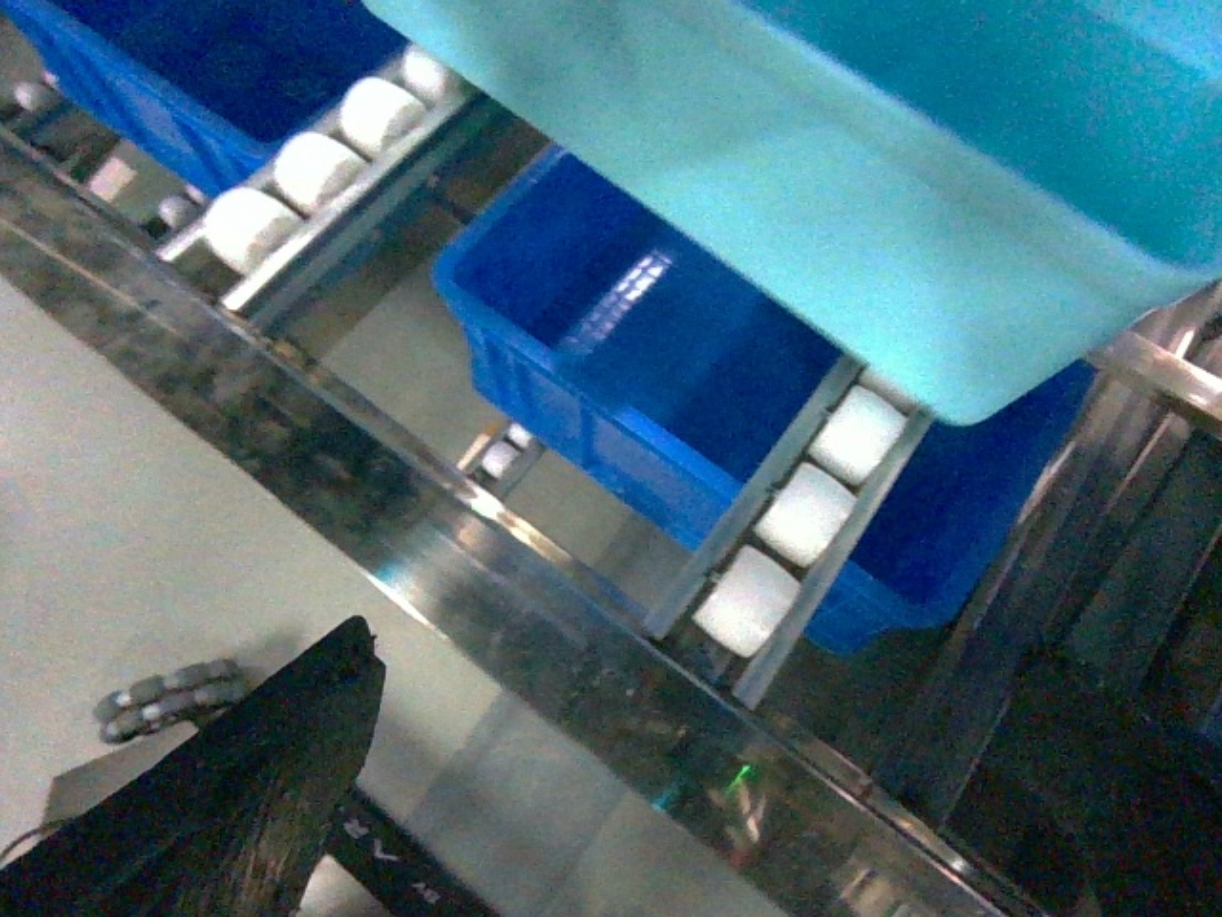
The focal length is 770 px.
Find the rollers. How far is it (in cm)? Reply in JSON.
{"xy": [812, 505], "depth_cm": 25.5}
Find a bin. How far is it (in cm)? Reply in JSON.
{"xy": [821, 155], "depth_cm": 20.5}
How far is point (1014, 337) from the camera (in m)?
0.221
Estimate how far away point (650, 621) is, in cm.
23.4
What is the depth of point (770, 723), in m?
0.229
